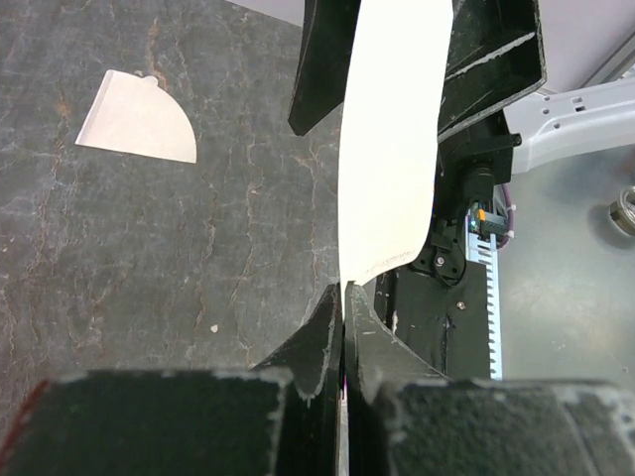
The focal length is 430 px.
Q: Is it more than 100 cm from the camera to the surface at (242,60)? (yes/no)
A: No.
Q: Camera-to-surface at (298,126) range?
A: 25.6 cm or so.
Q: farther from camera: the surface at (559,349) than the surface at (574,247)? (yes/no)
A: No.
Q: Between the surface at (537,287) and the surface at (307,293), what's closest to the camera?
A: The surface at (307,293) is in front.
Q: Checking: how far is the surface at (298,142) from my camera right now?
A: It's about 52.8 cm away.
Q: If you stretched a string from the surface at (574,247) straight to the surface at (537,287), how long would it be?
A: It's about 10.1 cm.
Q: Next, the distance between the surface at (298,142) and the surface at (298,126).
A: I'd say 27.7 cm.
